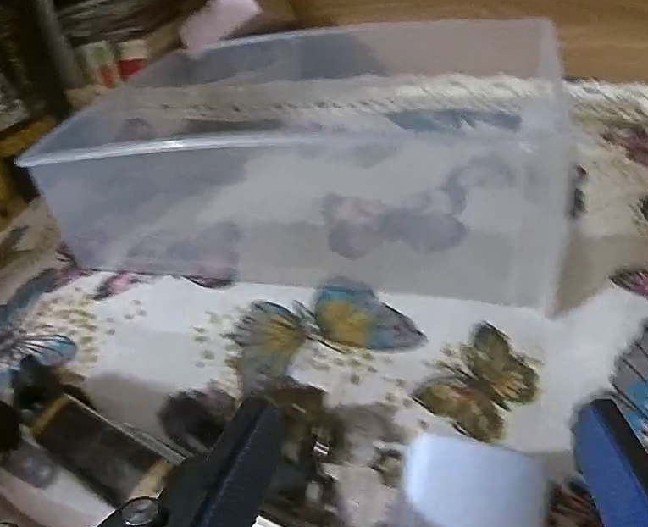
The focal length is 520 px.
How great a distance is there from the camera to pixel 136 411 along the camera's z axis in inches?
7.59

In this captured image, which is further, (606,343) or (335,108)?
(335,108)

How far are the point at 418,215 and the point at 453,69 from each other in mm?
185

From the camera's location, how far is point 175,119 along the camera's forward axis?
1.267 ft

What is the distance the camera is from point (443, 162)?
163mm

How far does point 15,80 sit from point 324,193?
30.4 cm

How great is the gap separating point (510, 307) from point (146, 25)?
0.339 m

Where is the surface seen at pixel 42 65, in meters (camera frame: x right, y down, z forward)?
(-0.232, -0.155, 0.356)

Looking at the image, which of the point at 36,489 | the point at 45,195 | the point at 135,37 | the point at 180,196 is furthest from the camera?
the point at 135,37

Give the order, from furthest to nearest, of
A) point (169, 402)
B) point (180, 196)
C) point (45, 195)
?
point (45, 195)
point (180, 196)
point (169, 402)

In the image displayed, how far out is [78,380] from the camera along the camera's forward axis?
8.39 inches

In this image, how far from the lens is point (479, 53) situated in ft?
0.967

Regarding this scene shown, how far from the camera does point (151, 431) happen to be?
0.183m

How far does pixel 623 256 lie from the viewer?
0.198 metres

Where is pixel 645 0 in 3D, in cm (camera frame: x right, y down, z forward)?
(23.8, -21.1, 31.3)

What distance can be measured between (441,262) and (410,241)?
0.014m

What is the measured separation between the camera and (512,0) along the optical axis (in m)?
0.357

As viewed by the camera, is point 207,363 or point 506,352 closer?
point 506,352

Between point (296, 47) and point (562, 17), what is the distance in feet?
0.695

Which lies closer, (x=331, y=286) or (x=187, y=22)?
(x=331, y=286)

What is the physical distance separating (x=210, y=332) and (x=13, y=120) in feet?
0.901

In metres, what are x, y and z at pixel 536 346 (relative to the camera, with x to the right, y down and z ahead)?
(0.075, 0.030, 0.175)

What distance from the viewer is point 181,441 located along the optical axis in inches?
6.91
